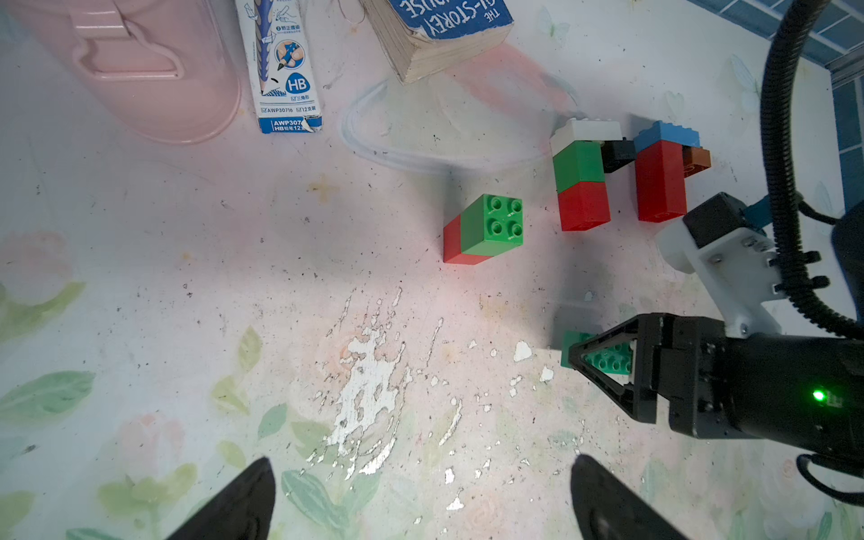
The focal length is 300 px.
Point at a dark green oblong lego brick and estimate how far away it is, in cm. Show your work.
Pixel: (493, 227)
Endpoints: (461, 225), (523, 225)
Apparent size = 523 − 461 = 62 px
Actual size ≈ 4.7 cm
Distance = focal length × actual size / apparent size = 300 × 4.7 / 62 = 22.7 cm
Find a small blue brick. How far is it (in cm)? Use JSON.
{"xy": [661, 132], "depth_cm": 33.6}
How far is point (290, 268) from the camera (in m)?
0.241
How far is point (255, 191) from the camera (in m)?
0.238
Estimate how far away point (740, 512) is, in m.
0.372
